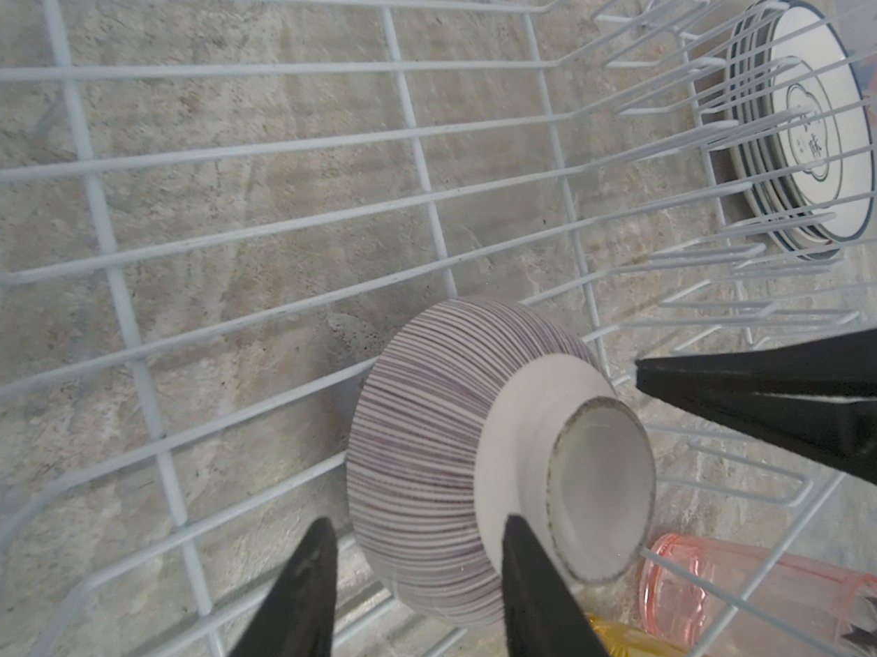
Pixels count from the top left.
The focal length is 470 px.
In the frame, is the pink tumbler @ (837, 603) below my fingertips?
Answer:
Yes.
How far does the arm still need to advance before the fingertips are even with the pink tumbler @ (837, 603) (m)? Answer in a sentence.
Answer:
The forward offset of the pink tumbler @ (837, 603) from the gripper's fingertips along the gripper's pointing direction is 0.057 m.
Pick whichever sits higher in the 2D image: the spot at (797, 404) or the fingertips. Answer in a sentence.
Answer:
The spot at (797, 404) is higher in the 2D image.
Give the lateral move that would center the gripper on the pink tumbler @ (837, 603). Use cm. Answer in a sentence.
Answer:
The side offset from the fingertips to the pink tumbler @ (837, 603) works out to 18.2 cm to the right.
